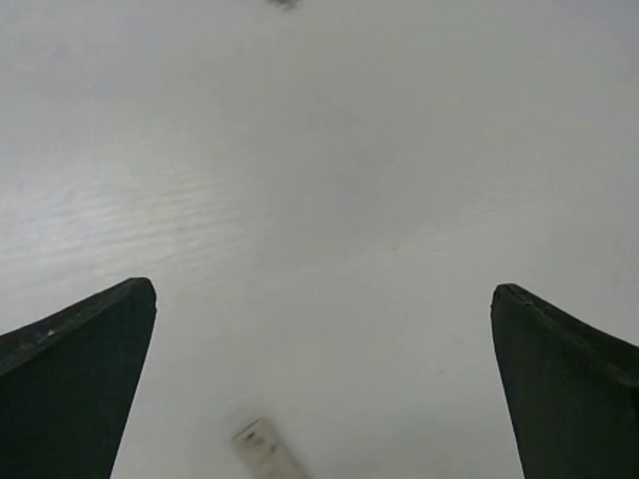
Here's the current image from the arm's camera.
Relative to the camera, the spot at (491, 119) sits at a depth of 348 millimetres.
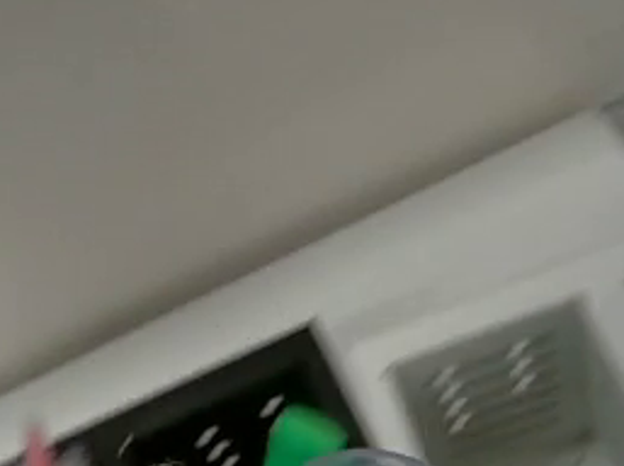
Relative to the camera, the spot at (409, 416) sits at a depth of 362 millimetres.
